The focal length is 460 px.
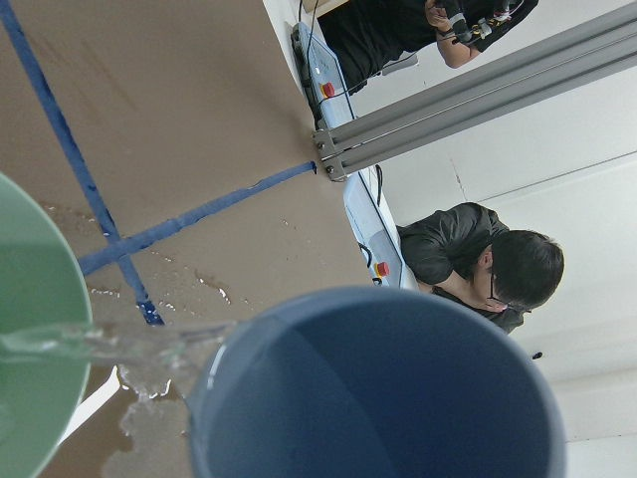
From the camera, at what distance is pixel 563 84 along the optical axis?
48.8 cm

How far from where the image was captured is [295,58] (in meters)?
0.977

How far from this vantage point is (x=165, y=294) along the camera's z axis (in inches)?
11.01

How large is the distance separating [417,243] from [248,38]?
2.881 ft

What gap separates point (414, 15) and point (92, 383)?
149.5 cm

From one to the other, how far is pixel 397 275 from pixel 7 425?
94.0 centimetres

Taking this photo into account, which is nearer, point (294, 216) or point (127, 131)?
point (127, 131)

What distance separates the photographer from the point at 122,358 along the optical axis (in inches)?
9.34

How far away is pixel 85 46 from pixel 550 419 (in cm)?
31.1

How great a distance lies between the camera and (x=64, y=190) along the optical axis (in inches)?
9.30

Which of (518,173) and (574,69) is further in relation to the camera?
(518,173)

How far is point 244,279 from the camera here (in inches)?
14.28

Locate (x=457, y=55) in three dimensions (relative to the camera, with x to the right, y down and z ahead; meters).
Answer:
(0.445, -0.589, 1.487)

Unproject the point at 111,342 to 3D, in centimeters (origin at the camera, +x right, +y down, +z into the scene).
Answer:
(-10.5, 5.3, 23.3)

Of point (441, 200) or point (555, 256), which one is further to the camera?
point (441, 200)

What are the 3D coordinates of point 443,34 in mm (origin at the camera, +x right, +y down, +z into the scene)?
(376, -618, 1400)

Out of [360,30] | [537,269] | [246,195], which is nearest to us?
[246,195]

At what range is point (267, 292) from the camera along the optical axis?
15.28 inches

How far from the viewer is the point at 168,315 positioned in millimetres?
277

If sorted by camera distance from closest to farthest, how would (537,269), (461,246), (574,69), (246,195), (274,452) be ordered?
(274,452), (246,195), (574,69), (537,269), (461,246)

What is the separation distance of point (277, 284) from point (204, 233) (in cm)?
9.7

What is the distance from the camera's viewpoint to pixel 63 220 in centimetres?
23.1

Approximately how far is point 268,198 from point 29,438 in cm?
30.7
